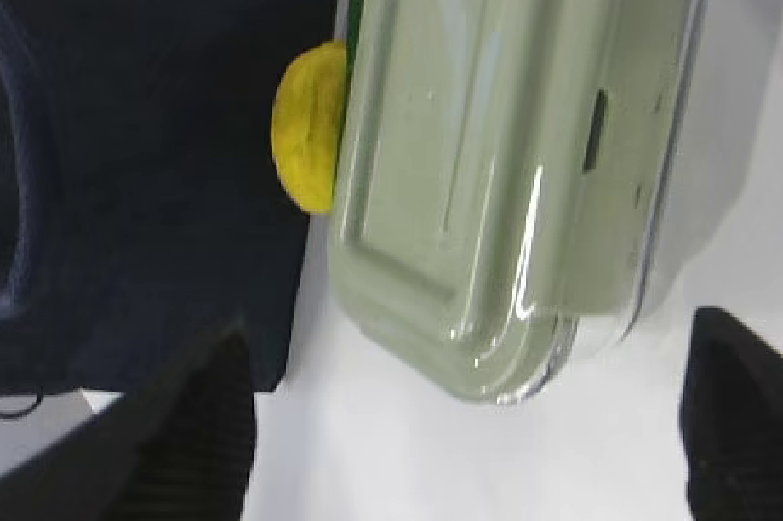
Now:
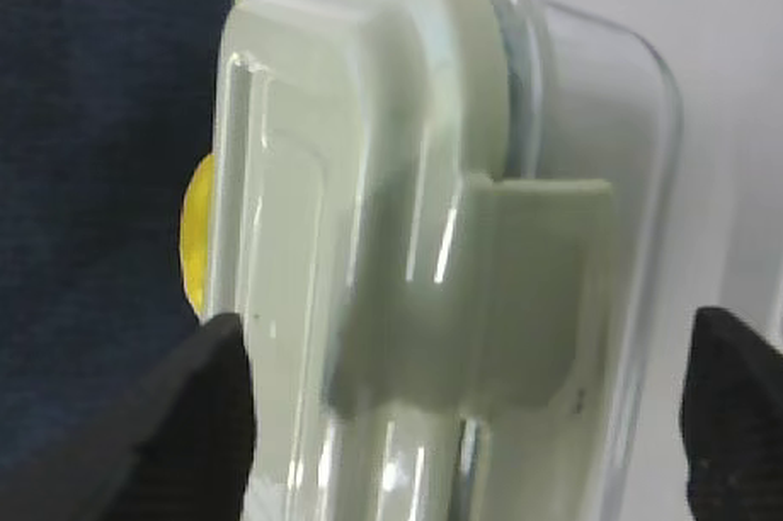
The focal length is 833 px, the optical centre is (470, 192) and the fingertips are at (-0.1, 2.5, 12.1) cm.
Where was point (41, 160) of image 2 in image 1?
[160, 57]
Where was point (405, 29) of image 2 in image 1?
out of view
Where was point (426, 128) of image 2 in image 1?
out of view
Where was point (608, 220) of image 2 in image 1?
out of view
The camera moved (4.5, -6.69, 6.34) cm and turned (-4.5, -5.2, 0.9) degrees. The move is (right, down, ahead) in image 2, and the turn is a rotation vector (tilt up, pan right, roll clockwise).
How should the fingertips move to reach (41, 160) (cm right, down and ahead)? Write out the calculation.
In image 1: (160, 57)
Lens distortion: small
Without the rotation = (160, 57) rotated by (4.5, 5.2, -0.9) degrees = (237, -2)
Parallax in x = 237 - 41 = 196 px
Pixels from centre = 237 - 470 = -233 px
Depth = (focal length * move right - pixels from centre * move ahead) / parallax = (833 * 4.5 - (-233) * 6.34) / 196 = (3748.5 - (-1477.22)) / 196 = 5225.72 / 196 = 26.7 cm
Right of the camera: about -13.6 cm
Down from the camera: about -1.0 cm
Offset = (right, down, depth) - fingertips = (-13.6, -1.0, 26.7) - (-0.1, 2.5, 12.1) = (-13.5, -3.5, 14.6) cm
Is that point where the fingertips would close? no
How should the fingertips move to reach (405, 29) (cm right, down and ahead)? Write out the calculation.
In image 1: out of view, so can't triangulate
Depth by eye: about 11.1 cm
Right of the camera = (x - centre x) * depth / focal length = (405 - 470) * 11.1 / 833 = -0.9 cm
Down from the camera = (y - centre y) * depth / focal length = (29 - 192) * 11.1 / 833 = -2.2 cm
Offset = (right, down, depth) - fingertips = (-0.9, -2.2, 11.1) - (-0.1, 2.5, 12.1) = (-0.8, -4.7, -1.0) cm
Is that point where the fingertips would close? no
